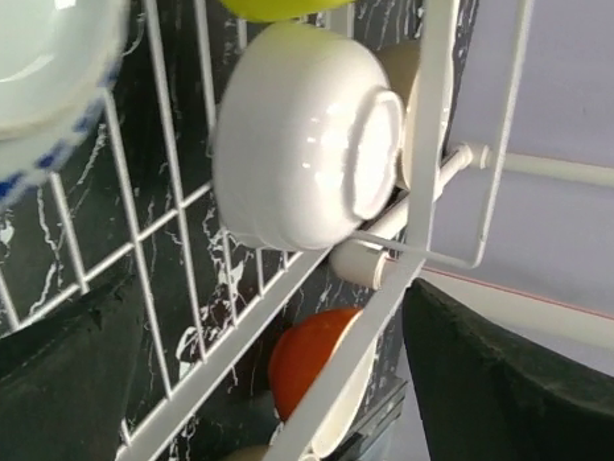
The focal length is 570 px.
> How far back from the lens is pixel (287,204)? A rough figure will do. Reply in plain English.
The depth is 23 cm.
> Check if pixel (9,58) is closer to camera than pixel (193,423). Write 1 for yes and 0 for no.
1
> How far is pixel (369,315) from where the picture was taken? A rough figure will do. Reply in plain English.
Around 29 cm.
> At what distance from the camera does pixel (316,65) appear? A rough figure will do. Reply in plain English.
The camera is 23 cm from pixel (316,65).
